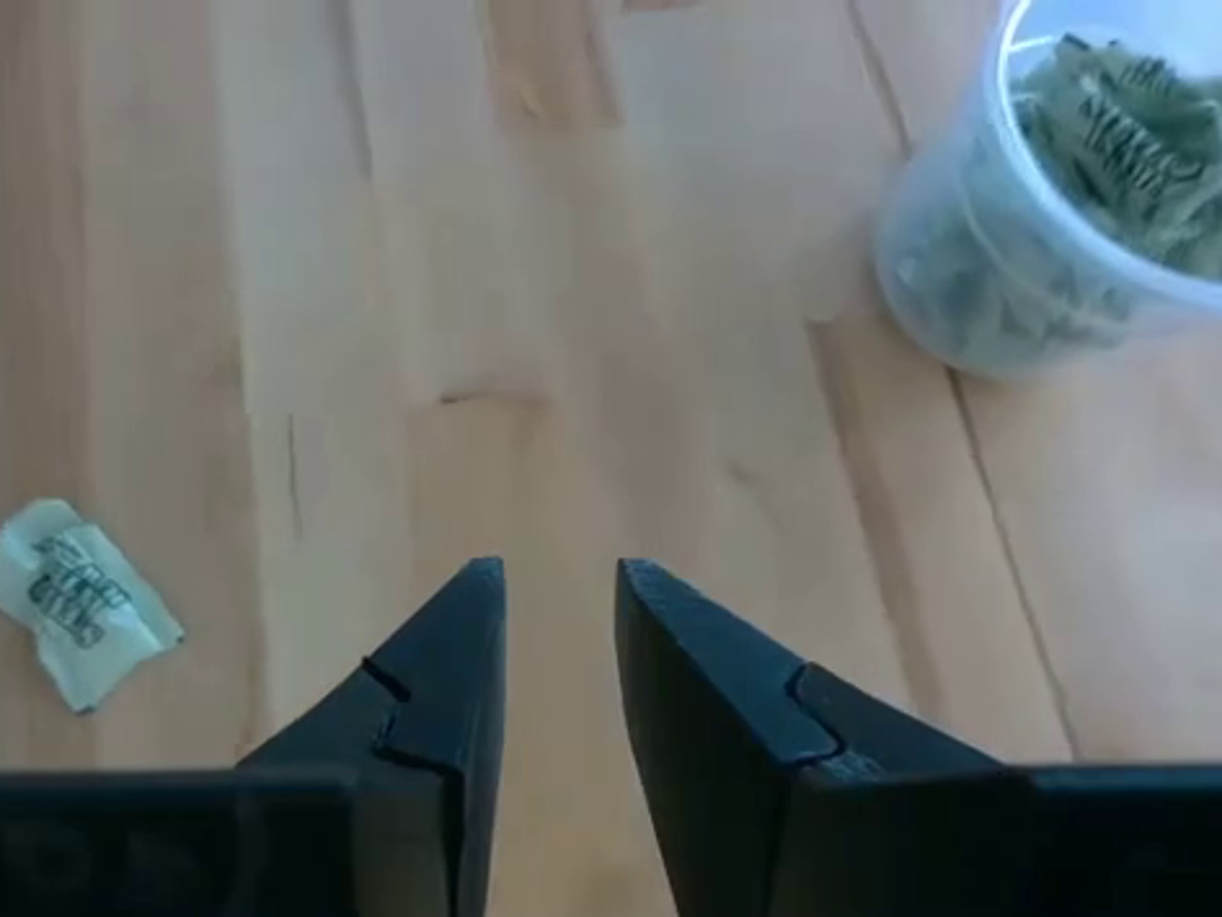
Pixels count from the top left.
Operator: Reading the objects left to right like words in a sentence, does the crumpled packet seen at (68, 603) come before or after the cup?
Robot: before
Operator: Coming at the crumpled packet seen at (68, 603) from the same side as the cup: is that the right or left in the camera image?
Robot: right
